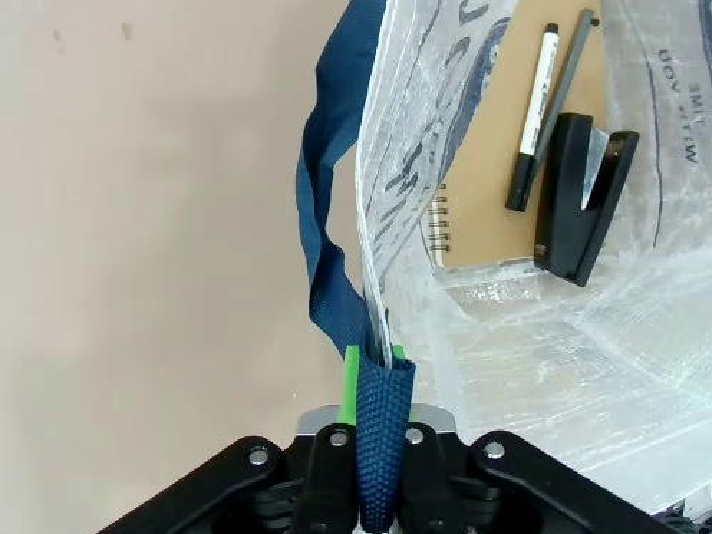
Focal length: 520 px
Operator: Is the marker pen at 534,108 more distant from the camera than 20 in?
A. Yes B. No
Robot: B
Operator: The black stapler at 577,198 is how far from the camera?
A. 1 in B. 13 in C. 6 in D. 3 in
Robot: B
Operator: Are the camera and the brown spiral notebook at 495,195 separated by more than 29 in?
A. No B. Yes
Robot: A
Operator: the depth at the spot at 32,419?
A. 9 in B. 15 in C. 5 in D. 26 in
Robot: B
